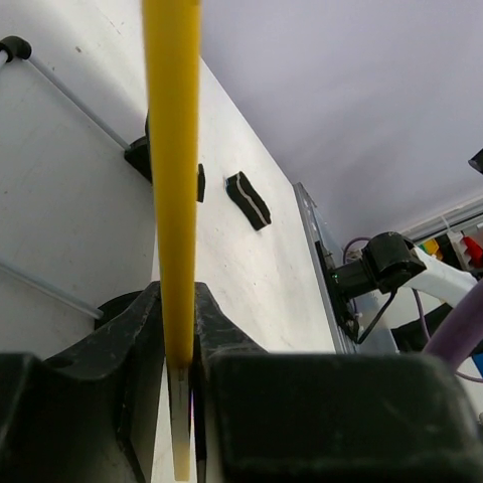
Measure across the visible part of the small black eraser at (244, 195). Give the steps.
True span ≈ 7.2 cm
Endpoints: (231, 177), (265, 225)
Apparent span = √((265 - 231)² + (225 - 177)²) = 59 px
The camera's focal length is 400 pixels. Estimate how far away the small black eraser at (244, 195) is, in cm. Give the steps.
Distance from the camera = focal length × true span / apparent span = 400 × 7.2 / 59 = 48.8 cm
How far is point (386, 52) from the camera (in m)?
0.72
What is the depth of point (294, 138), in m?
0.84
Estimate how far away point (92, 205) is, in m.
0.24
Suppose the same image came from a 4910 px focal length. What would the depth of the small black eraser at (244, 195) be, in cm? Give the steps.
Distance from the camera = focal length × true span / apparent span = 4910 × 7.2 / 59 = 599.2 cm
